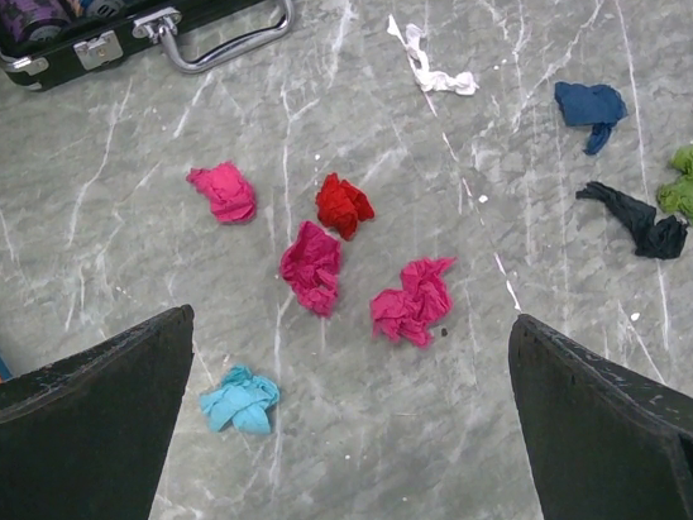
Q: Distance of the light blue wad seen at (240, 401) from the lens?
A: The camera is separated from the light blue wad seen at (240, 401) by 32.7cm.
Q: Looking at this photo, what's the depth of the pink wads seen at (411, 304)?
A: Seen from the camera, the pink wads seen at (411, 304) lies at a depth of 35.6cm.
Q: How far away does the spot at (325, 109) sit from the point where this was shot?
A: The z-distance from the camera to the spot at (325, 109) is 41.7cm.
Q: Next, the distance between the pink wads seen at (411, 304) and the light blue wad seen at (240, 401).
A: Straight-line distance, the pink wads seen at (411, 304) to the light blue wad seen at (240, 401): 12.2cm.
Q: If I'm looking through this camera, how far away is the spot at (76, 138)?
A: The range from the camera to the spot at (76, 138) is 38.7cm.
